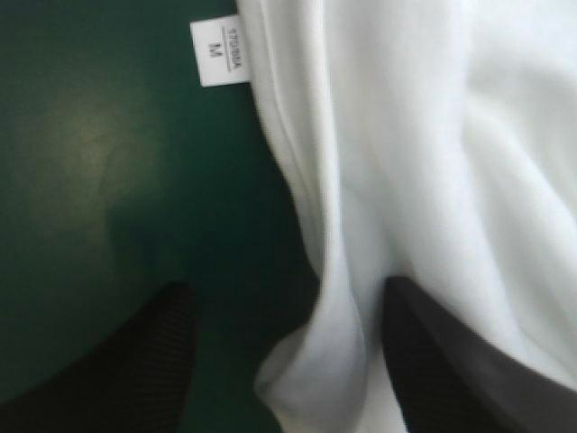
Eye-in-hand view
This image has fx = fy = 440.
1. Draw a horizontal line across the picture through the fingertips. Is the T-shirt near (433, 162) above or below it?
above
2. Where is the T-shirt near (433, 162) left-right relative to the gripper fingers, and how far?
right: 3 centimetres
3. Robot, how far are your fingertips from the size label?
7 centimetres
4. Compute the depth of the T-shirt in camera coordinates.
11 centimetres
